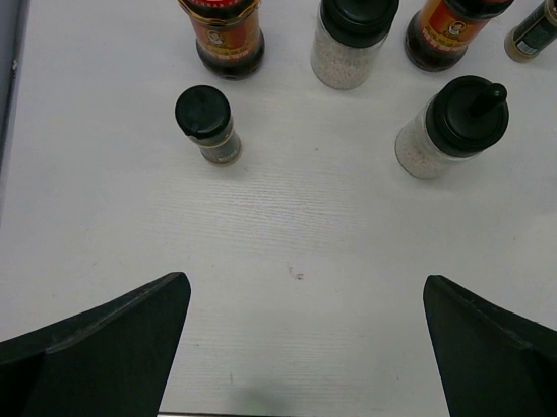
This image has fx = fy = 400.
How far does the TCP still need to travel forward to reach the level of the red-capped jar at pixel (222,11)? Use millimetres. 220
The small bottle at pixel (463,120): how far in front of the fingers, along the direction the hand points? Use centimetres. 18.1
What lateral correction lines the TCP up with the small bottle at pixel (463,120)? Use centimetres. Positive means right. 11.4
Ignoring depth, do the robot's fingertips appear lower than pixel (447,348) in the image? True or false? false
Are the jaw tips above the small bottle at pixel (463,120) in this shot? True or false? false
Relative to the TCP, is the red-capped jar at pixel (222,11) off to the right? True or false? false
